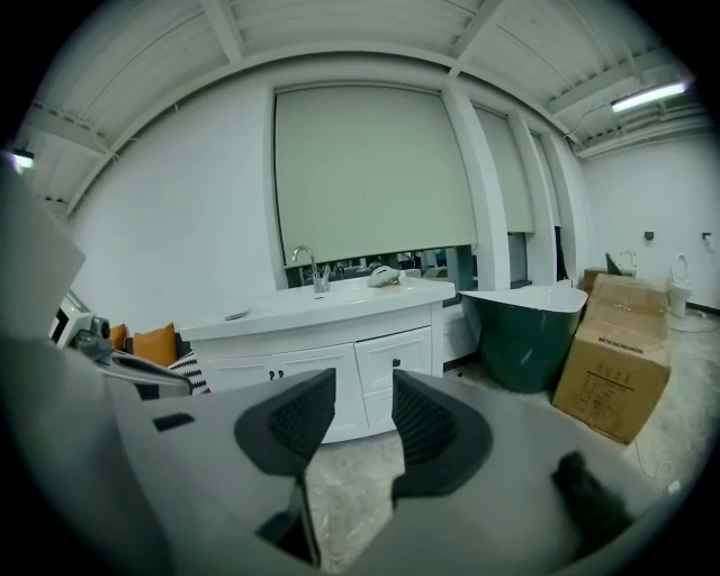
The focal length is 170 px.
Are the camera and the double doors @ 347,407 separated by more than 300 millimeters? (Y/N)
Y
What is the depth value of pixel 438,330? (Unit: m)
0.610 meters
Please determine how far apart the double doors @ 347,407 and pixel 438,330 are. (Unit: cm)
48.0 centimeters
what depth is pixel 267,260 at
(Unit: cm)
92.9 centimeters
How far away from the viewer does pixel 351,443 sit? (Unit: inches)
28.4 inches
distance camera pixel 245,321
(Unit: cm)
47.6 centimeters
